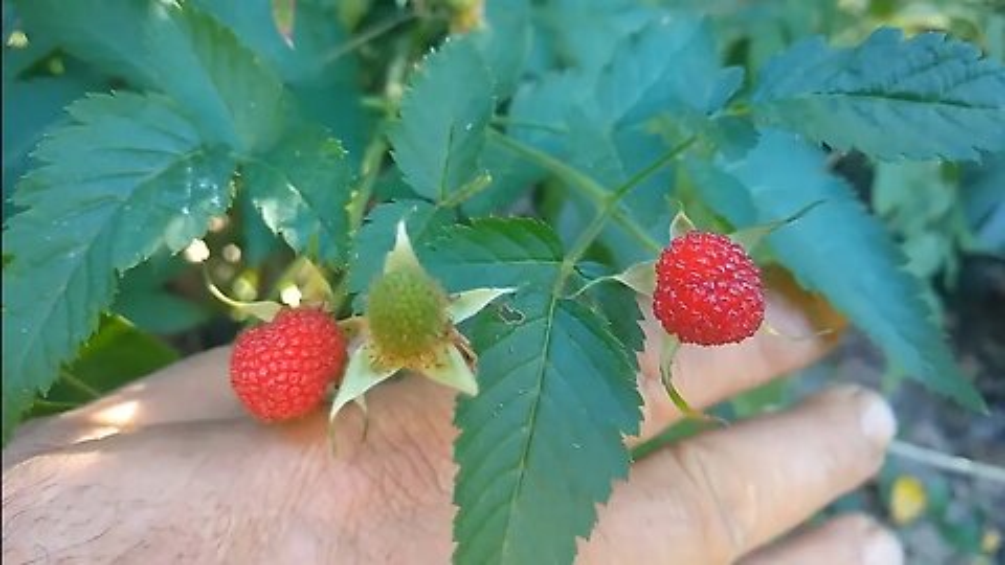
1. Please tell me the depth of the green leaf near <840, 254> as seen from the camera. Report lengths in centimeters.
42.4 cm
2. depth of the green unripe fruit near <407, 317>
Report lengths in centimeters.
32.8 cm
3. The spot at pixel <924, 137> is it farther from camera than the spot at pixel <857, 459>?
nope
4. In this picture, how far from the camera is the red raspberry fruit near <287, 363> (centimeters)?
35.0 cm
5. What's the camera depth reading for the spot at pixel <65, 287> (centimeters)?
35.5 cm
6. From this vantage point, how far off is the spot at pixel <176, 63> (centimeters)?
37.5 cm
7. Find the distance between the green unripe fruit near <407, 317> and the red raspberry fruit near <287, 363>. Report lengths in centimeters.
3.1 cm
